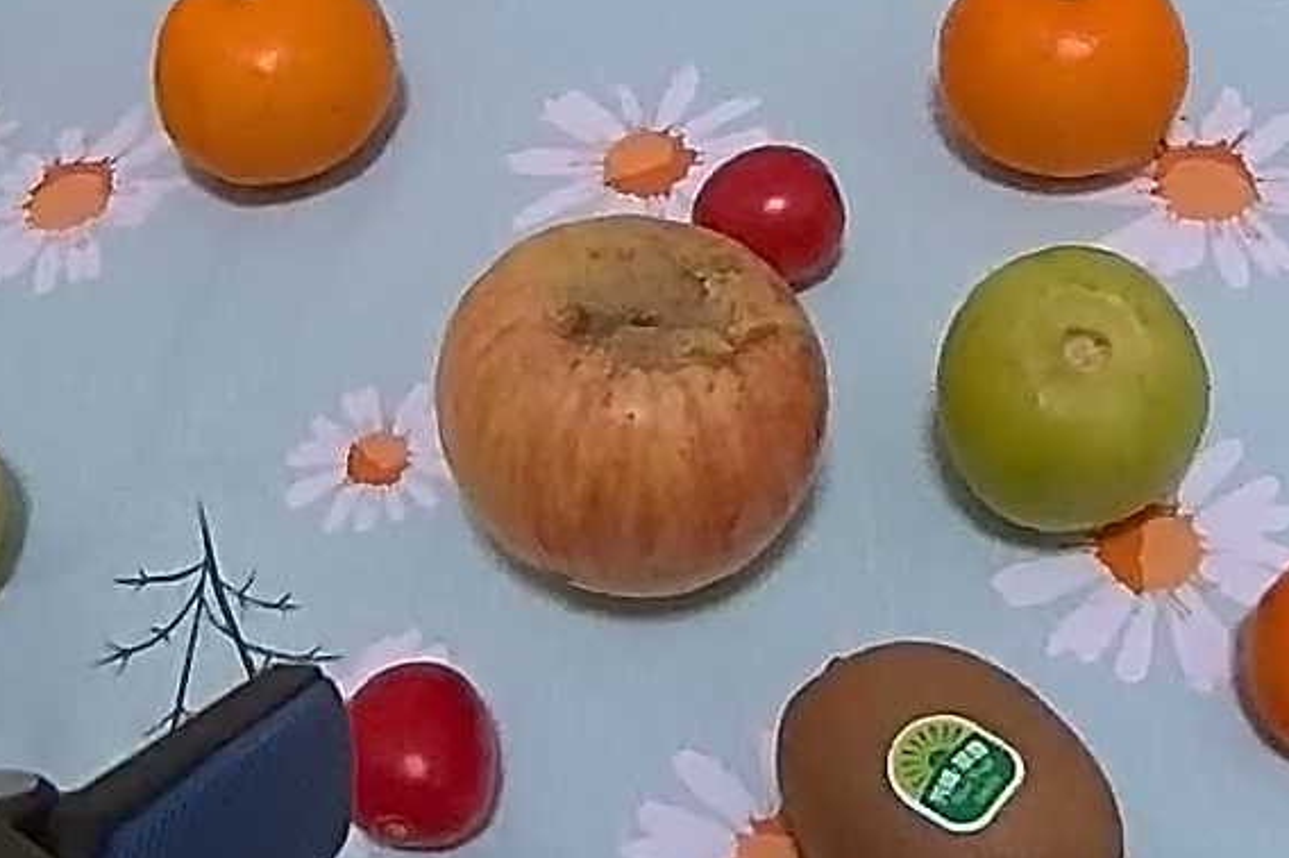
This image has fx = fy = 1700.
<question>From the camera's view, the red apple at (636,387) is not on which side of the kiwi: left or right?</question>
<answer>right</answer>
<question>Sweeping across the picture rightward, which of the red apple or the red cherry tomato at (423,734) gets touched first?</question>
<answer>the red cherry tomato</answer>
<question>In a Cartesian frame with y pointing up over the image, would subtracting the y of the red apple from the y of the red cherry tomato at (423,734) give a positive or negative number?</question>
<answer>negative</answer>
<question>From the camera's view, is the claim 'the kiwi is not right of the red cherry tomato at (423,734)' mistaken?</question>
<answer>yes</answer>
